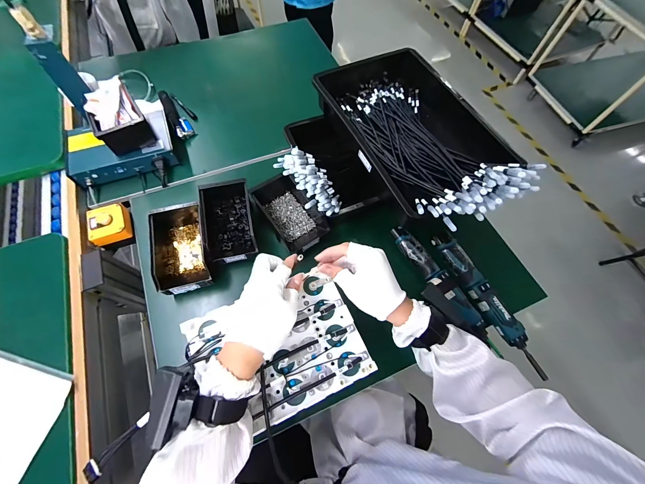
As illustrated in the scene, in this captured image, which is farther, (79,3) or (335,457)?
(79,3)

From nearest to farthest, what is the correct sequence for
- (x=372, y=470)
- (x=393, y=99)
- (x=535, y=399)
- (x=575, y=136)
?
(x=535, y=399) < (x=372, y=470) < (x=393, y=99) < (x=575, y=136)

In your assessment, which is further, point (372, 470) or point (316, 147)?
point (316, 147)

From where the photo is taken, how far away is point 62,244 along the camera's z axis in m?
0.556

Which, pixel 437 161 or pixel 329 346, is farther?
pixel 437 161

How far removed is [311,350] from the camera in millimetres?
396

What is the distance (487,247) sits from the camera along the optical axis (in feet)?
2.184

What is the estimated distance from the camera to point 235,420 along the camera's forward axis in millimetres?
283

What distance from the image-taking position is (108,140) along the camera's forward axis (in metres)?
0.589

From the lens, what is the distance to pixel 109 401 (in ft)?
1.630

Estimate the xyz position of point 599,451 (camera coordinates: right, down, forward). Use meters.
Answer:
(0.281, 0.213, 0.275)

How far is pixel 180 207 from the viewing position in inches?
23.64

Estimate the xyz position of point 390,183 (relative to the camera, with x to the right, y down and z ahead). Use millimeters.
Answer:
(129, -109, 512)

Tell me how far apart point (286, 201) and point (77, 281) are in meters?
0.446

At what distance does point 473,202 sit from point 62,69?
0.911 m

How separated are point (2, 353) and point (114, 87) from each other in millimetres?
569

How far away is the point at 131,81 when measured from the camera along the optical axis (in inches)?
30.88

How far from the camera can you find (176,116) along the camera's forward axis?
76.5 centimetres

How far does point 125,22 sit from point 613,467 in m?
1.635

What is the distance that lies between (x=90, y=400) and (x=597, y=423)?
191.5 centimetres

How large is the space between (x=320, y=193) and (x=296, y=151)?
99 millimetres

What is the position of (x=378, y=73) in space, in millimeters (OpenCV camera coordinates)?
(148, -443, 713)

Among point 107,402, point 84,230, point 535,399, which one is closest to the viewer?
point 535,399
